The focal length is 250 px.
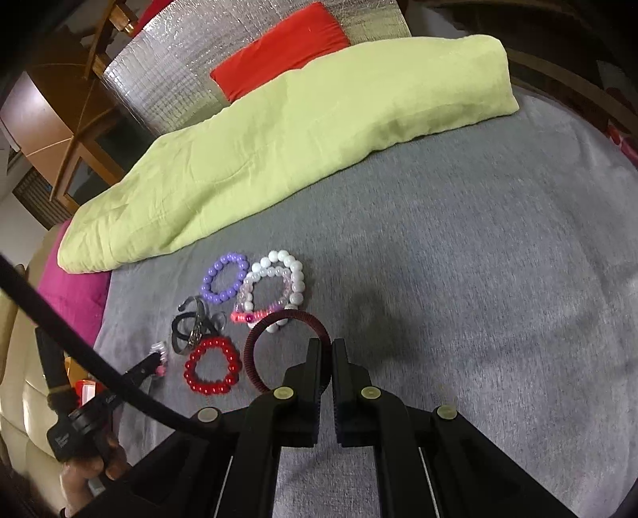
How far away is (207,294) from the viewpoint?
223 mm

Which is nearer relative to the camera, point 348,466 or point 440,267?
point 348,466

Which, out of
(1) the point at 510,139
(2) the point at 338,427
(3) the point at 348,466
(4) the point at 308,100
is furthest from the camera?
(4) the point at 308,100

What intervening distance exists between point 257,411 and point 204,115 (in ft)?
3.15

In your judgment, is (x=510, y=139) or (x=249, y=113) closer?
(x=510, y=139)

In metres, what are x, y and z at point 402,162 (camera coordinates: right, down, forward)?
(0.076, -0.113, 0.207)

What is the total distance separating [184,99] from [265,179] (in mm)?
757

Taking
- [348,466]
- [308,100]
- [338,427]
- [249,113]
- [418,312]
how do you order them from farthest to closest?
[249,113] > [308,100] > [418,312] > [348,466] > [338,427]

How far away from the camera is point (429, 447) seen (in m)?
0.06

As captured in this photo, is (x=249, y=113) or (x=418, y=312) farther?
(x=249, y=113)

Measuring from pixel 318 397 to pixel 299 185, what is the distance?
22.0 centimetres

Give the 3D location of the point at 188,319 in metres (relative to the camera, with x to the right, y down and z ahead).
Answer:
(-0.145, 0.042, 0.232)

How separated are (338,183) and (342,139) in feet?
0.15

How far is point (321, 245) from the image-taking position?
19.5cm

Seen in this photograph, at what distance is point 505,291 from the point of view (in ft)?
0.38

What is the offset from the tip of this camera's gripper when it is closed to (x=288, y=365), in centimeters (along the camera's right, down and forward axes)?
(-2.4, 1.9, 2.4)

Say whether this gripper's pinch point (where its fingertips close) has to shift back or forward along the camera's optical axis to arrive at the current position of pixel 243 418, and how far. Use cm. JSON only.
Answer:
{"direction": "back", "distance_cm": 6.0}

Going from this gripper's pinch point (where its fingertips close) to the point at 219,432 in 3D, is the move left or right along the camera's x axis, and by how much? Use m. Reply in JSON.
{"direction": "left", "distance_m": 0.033}

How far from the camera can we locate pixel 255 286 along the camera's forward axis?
0.20 meters

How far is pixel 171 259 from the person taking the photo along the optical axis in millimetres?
326

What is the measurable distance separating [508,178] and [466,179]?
0.04 meters

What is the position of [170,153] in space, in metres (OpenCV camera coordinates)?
(-0.288, -0.240, 0.350)

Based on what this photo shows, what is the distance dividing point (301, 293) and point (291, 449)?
0.11m

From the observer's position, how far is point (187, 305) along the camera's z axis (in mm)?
244

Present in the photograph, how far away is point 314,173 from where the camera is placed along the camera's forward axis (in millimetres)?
239

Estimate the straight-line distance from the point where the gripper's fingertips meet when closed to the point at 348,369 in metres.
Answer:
0.04

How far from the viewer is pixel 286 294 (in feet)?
0.59
